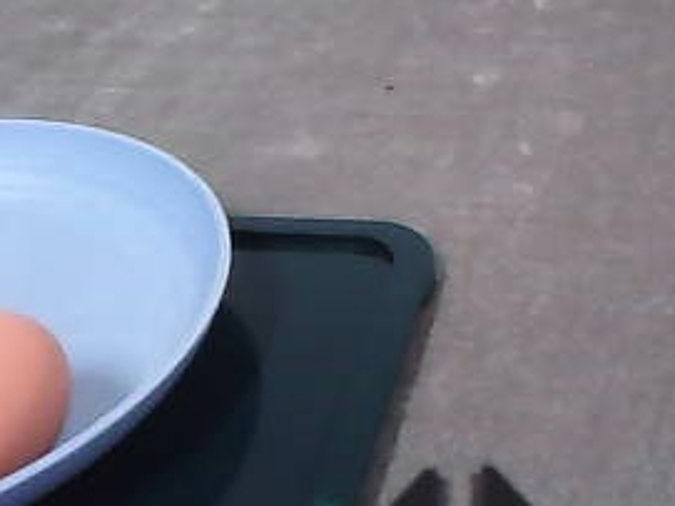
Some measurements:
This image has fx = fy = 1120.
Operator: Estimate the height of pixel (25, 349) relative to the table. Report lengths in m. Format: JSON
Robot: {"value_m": 0.04}
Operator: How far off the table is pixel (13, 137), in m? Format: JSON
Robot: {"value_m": 0.03}
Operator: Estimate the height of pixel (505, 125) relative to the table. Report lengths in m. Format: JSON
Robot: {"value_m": 0.00}
